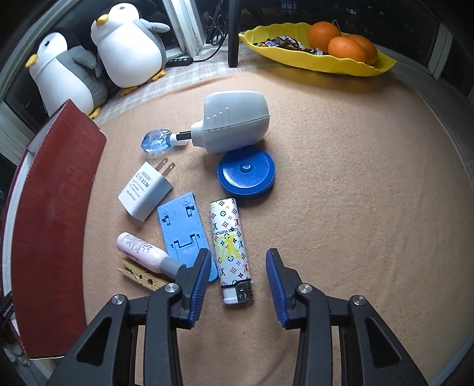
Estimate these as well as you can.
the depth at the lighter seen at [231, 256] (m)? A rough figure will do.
Approximately 0.13 metres.
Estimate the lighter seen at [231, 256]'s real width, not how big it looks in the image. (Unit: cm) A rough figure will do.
Approximately 2 centimetres.
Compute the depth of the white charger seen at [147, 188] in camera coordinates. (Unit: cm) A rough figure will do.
Approximately 15 centimetres.
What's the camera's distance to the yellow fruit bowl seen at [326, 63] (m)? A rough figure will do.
Approximately 0.17 metres.
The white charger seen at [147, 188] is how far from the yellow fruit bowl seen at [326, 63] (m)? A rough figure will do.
Approximately 0.26 metres.
